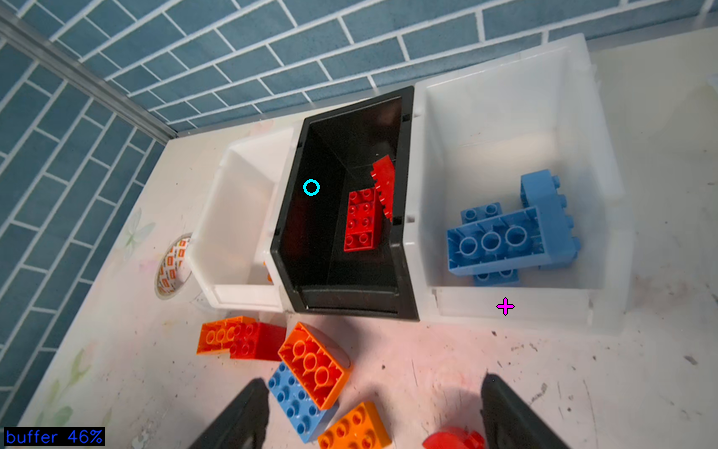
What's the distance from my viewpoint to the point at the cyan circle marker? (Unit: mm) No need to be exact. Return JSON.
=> {"result_mm": 290}
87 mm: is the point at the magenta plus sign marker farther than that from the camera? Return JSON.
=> {"result": true}
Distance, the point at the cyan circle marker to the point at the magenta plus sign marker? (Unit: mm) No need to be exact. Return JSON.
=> {"result_mm": 198}
